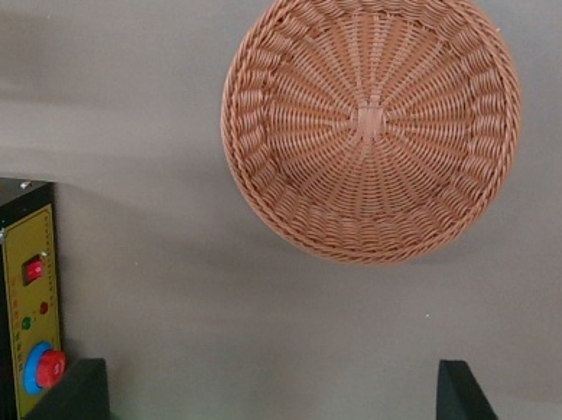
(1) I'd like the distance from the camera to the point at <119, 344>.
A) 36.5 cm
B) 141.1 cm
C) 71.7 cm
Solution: C)
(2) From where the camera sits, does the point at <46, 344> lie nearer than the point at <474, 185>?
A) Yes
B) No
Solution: B)
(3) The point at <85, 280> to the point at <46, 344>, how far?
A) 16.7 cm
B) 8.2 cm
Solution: B)
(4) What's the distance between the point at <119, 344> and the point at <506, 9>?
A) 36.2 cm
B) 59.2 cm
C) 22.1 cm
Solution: B)
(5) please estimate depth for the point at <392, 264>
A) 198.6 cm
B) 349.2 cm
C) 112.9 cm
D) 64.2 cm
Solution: D)
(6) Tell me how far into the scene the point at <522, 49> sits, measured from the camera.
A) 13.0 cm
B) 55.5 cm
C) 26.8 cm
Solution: B)
